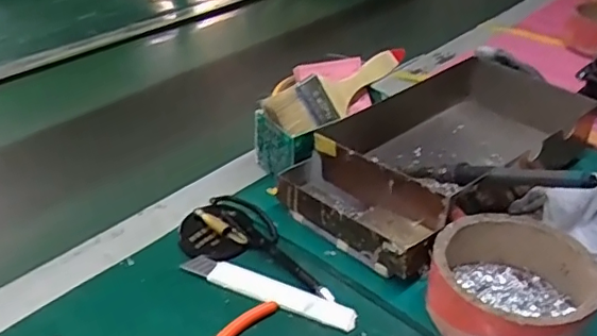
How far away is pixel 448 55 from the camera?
0.913 metres

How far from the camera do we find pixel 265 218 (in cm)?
57.2

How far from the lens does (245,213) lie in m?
0.575

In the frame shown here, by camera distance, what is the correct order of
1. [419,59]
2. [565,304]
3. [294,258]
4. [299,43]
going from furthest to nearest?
[299,43], [419,59], [294,258], [565,304]

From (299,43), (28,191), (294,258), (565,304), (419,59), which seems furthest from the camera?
(299,43)

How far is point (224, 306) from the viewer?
49.0 cm

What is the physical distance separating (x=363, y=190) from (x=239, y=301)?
156mm

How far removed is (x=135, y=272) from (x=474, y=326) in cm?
28.4

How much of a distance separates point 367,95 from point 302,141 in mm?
119

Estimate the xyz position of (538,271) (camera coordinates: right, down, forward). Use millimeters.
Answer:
(202, 87, 506)

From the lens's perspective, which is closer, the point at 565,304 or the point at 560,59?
the point at 565,304

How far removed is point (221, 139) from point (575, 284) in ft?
1.442

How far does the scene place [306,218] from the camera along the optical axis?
1.853 ft

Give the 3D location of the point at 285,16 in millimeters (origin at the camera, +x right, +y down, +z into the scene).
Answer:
(-29, -331, 1311)

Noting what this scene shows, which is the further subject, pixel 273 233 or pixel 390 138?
pixel 390 138

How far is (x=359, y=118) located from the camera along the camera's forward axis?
63.6 cm

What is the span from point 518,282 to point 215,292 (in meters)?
0.253

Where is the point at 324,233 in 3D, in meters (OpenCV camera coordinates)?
(0.024, 0.060, 0.552)

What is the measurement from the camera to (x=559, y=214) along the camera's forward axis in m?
0.535

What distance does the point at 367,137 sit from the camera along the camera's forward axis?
0.647m

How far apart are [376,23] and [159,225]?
0.669 metres

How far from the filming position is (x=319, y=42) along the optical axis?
1004 mm

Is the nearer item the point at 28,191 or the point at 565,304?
the point at 565,304
